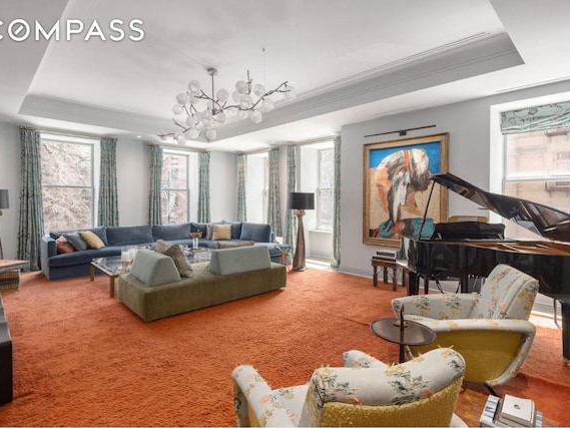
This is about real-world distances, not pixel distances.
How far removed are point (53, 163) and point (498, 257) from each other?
7576 mm

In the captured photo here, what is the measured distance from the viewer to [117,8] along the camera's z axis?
2.92 m

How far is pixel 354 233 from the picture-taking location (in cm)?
594

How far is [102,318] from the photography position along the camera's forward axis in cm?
359

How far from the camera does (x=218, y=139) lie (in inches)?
295

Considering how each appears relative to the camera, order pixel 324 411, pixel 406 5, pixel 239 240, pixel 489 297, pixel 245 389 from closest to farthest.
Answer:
pixel 324 411 < pixel 245 389 < pixel 489 297 < pixel 406 5 < pixel 239 240

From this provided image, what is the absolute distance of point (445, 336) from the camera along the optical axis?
2.08m

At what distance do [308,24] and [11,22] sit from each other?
2.51 meters

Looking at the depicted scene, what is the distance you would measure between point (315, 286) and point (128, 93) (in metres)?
4.25

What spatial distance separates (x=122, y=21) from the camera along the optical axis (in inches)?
123

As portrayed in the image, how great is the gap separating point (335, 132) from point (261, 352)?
4761 millimetres

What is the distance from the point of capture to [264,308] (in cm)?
399

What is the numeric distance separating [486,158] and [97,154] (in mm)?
7202

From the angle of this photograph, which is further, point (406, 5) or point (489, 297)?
point (406, 5)

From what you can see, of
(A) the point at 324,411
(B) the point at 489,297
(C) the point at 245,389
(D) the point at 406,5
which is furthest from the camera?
(D) the point at 406,5

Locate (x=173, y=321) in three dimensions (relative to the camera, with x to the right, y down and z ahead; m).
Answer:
(-1.21, 1.17, 3.53)

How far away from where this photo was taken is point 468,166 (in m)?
4.52

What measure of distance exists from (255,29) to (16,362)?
363cm

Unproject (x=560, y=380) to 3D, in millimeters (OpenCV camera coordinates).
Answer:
(2063, 1246, 2437)

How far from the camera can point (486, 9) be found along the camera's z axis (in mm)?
2888

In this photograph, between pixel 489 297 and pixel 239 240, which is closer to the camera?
pixel 489 297

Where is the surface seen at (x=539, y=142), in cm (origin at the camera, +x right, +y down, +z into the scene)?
(337, -94, 431)

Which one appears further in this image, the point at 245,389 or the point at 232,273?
the point at 232,273
